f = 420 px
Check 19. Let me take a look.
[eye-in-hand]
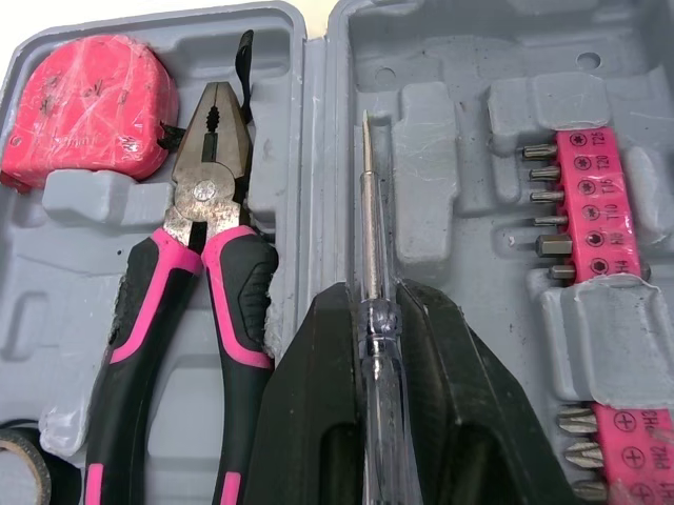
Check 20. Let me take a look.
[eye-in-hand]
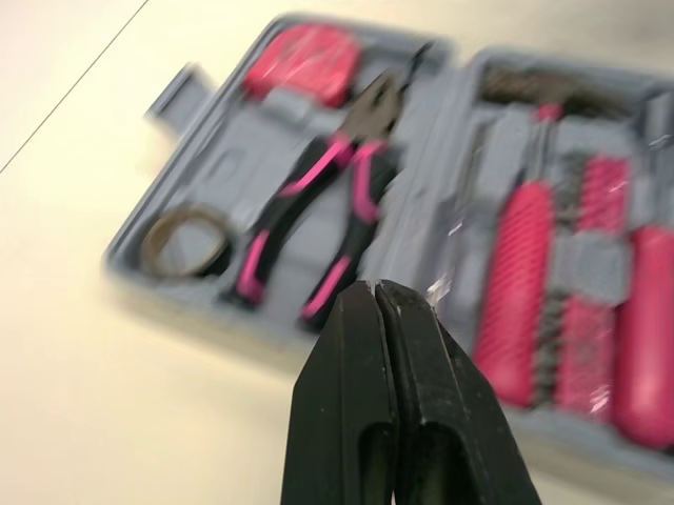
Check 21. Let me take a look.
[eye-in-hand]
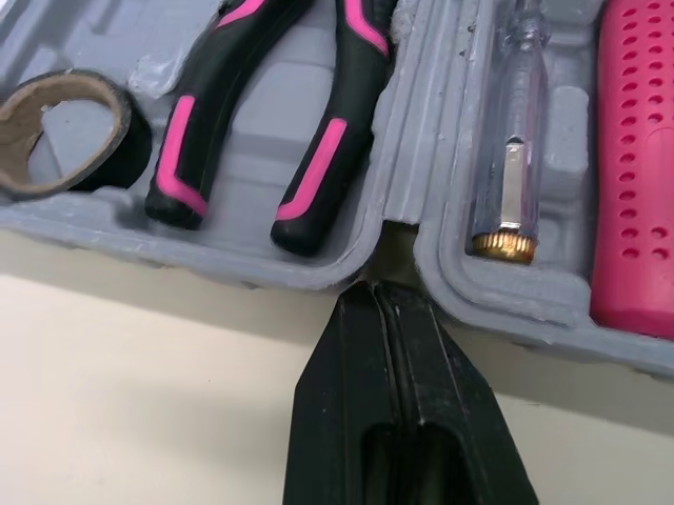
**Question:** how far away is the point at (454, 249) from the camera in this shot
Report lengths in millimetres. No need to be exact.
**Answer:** 80

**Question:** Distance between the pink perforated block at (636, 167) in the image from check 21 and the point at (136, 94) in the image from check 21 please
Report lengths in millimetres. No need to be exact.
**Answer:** 124

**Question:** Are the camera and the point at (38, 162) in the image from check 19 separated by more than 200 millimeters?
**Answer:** no

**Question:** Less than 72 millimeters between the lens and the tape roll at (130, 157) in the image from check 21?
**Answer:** no

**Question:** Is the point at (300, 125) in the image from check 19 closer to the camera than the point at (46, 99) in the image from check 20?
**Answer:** yes

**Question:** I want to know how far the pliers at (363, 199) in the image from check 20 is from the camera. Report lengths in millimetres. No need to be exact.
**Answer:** 189

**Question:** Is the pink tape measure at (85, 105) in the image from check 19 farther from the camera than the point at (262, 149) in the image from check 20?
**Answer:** no

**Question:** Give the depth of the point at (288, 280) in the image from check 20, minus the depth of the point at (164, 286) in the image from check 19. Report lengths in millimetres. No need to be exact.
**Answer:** 63

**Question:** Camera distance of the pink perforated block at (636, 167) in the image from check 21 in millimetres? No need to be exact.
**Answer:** 86

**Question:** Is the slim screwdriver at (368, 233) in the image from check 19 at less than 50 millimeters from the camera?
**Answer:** no

